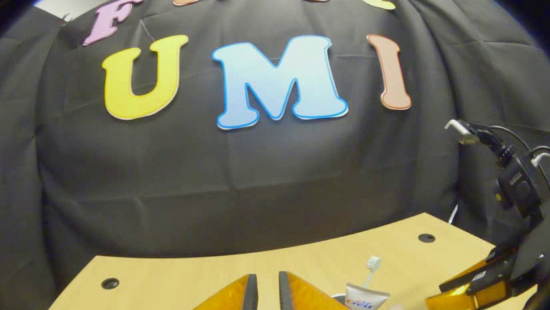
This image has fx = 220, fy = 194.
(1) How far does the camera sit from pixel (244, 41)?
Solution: Estimated at 618 mm.
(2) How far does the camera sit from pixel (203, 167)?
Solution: Estimated at 598 mm.
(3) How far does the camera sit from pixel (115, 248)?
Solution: Estimated at 518 mm.
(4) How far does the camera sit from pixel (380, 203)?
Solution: Estimated at 690 mm.
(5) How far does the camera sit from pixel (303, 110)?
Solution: Estimated at 644 mm.
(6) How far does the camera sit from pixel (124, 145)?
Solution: Estimated at 545 mm.
